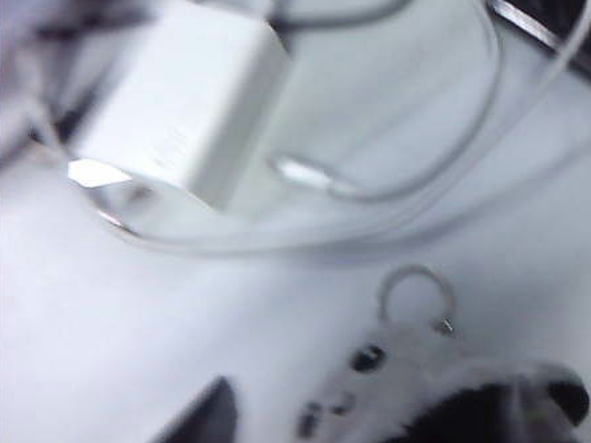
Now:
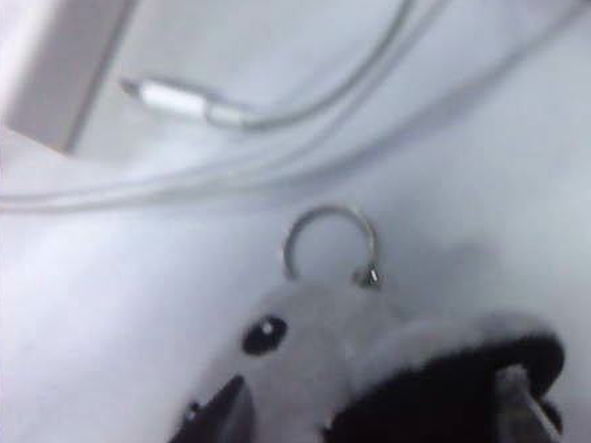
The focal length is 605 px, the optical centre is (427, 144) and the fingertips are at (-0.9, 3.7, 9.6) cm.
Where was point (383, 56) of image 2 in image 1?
[466, 151]
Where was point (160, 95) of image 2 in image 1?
[297, 171]
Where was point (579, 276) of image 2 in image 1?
out of view
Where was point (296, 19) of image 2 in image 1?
[398, 117]
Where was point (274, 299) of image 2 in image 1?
[371, 335]
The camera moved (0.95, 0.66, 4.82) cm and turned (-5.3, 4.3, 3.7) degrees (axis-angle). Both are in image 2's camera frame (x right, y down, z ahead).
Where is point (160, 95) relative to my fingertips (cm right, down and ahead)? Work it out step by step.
Match in image 1: (297, 171)
Lens distortion: small
Corrected for the turn = (297, 171) rotated by (5.3, -4.3, -3.7) degrees = (249, 125)
Parallax in x = 249 - 160 = 89 px
Pixels from centre = 249 - 427 = -178 px
Depth = (focal length × move right - pixels from centre × move ahead) / parallax = (605 × 0.95 - (-178) × 4.82) / 89 = (574.75 - (-857.96)) / 89 = 1432.71 / 89 = 16.1 cm
Right of the camera = (x - centre x) × depth / focal length = (160 - 427) × 16.1 / 605 = -7.1 cm
Down from the camera = (y - centre y) × depth / focal length = (95 - 144) × 16.1 / 605 = -1.3 cm
From the fingertips = (right, down, depth) - fingertips = (-7.1, -1.3, 16.1) - (-0.9, 3.7, 9.6) = (-6.2, -5.0, 6.5) cm
Is that point where the fingertips would close? no
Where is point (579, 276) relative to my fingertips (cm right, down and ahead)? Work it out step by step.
Match in image 1: out of view, so can't triangulate
Depth ≈ 15.9 cm
Right of the camera = (x - centre x) × depth / focal length = (579 - 427) × 15.9 / 605 = 4.0 cm
Down from the camera = (y - centre y) × depth / focal length = (276 - 144) × 15.9 / 605 = 3.5 cm
From the fingertips = (right, down, depth) - fingertips = (4.0, 3.5, 15.9) - (-0.9, 3.7, 9.6) = (4.9, -0.2, 6.3) cm
Is that point where the fingertips would close? no
